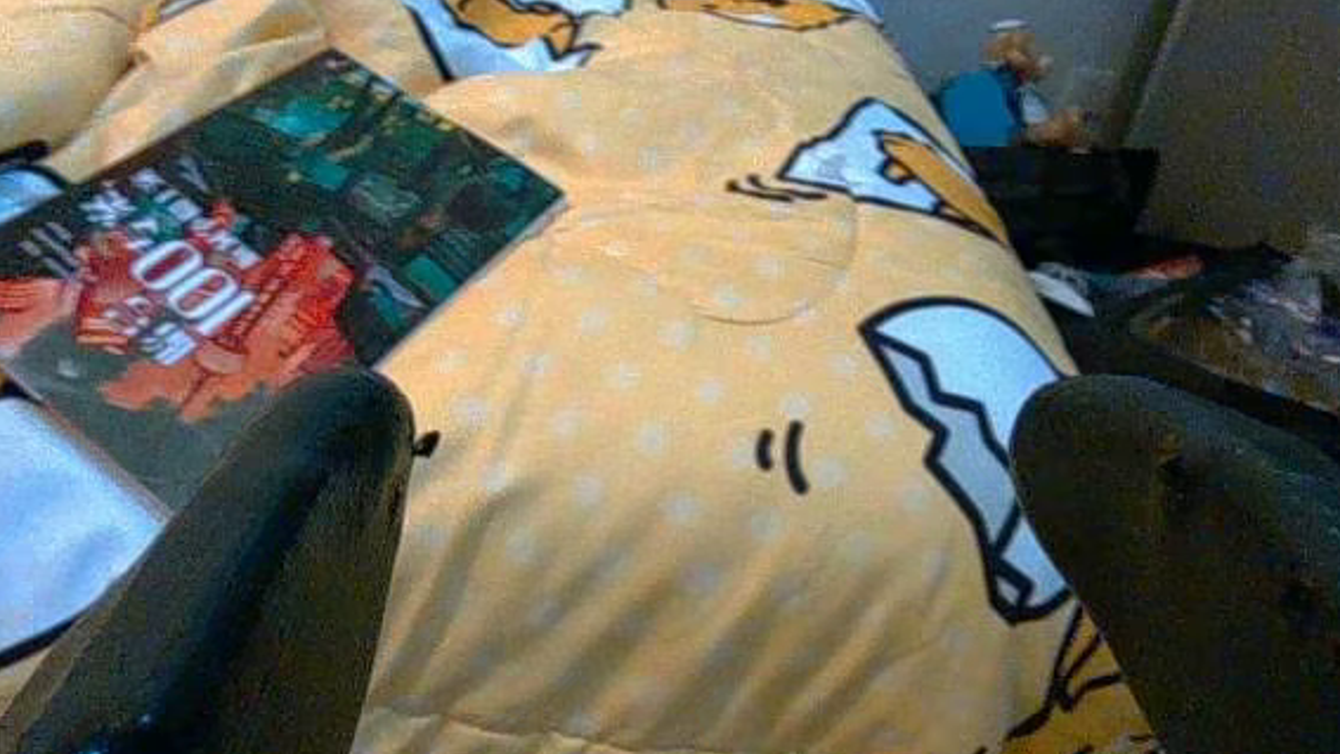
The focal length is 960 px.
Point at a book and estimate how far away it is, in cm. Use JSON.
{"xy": [282, 239], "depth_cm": 37.4}
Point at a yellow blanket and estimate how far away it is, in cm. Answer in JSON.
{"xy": [738, 637], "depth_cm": 31.8}
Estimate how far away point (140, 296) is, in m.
0.35
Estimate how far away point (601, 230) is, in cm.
39.9
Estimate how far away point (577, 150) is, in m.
0.45
